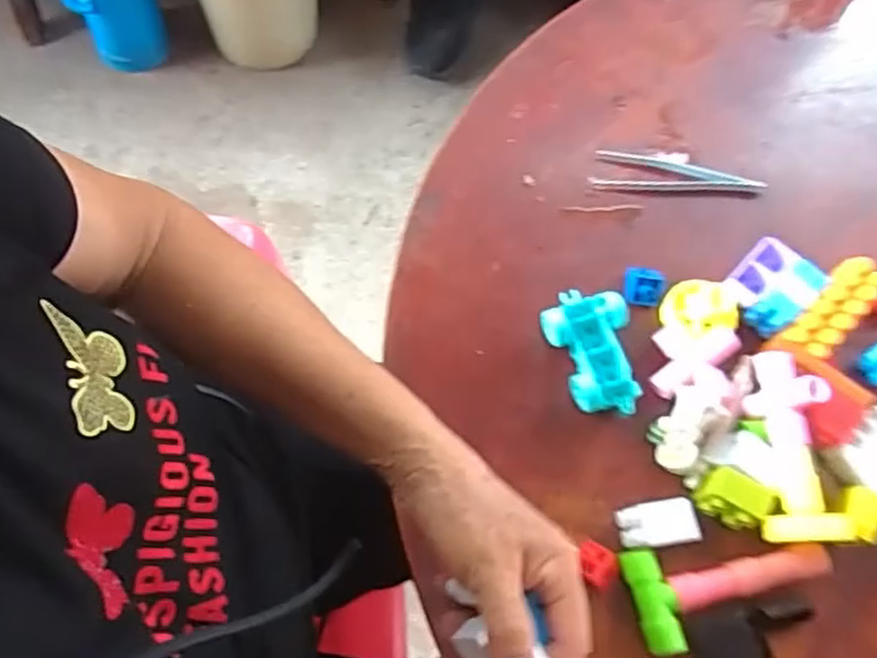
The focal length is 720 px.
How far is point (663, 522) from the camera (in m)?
0.420
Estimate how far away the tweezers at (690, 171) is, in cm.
52.6
